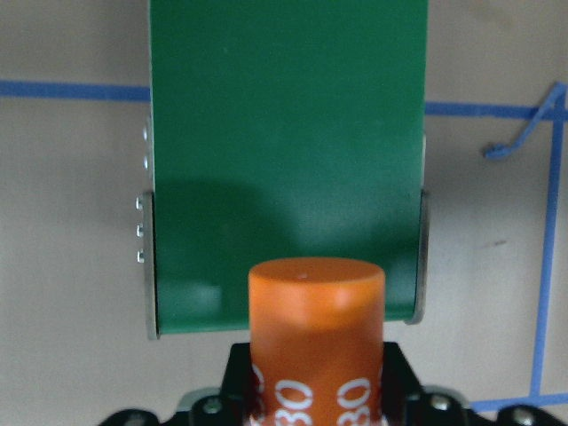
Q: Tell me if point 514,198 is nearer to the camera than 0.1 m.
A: No.
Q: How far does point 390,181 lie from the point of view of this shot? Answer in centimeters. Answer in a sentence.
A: Point 390,181 lies at roughly 23.5 cm from the camera.
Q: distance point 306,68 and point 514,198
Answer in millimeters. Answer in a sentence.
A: The real-world distance between point 306,68 and point 514,198 is approximately 216 mm.
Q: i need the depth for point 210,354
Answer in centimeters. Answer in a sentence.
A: Along the camera's viewing axis, point 210,354 is 30.3 cm out.
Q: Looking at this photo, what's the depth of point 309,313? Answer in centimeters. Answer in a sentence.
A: Point 309,313 is at a depth of 12.7 cm.
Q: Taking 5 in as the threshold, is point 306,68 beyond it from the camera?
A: Yes.
